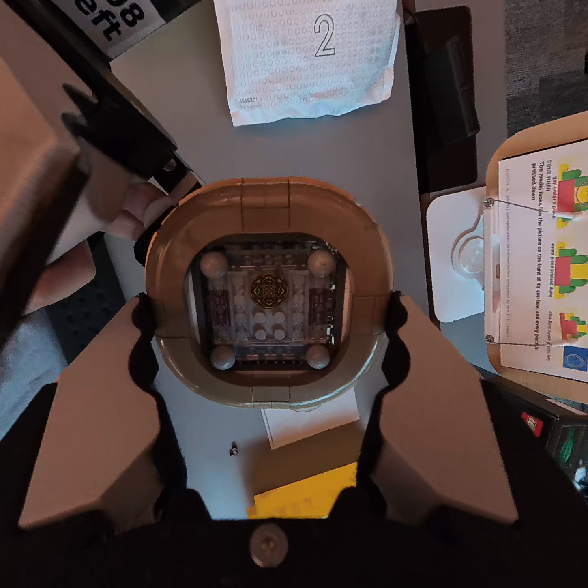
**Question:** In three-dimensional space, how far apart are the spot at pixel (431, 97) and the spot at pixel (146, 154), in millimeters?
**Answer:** I get 549 mm.

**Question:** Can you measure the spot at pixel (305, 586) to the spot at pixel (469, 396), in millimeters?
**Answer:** Around 59 mm.

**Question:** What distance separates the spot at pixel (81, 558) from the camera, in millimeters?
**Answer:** About 44 mm from the camera.

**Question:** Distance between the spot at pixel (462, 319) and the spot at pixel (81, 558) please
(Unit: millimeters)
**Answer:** roughly 694 mm

